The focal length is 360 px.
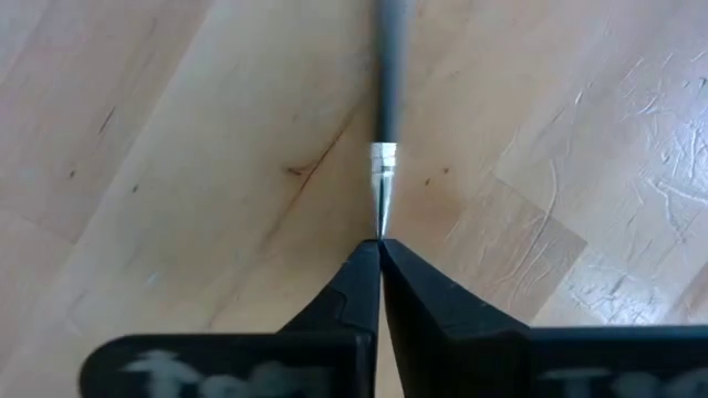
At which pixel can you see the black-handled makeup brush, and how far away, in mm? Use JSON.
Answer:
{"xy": [385, 100], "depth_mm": 94}

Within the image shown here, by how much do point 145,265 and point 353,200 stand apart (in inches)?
2.30

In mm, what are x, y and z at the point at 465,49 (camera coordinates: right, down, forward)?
(30, -39, 95)

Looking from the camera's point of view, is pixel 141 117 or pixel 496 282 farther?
pixel 496 282

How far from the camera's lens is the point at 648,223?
11.3 cm

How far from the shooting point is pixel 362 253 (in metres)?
0.093

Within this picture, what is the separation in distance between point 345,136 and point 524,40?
0.181ft

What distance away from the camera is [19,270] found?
0.092 metres

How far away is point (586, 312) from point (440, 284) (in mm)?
74

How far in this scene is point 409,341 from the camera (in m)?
0.077

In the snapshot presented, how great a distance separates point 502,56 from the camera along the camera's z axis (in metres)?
0.097

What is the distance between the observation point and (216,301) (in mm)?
100

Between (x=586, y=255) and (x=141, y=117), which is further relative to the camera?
(x=586, y=255)

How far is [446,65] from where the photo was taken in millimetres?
95

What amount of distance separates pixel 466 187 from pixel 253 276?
65mm

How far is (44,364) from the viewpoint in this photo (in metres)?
0.098

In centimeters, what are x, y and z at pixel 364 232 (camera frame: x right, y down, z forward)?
(0.3, 1.0, 10.2)
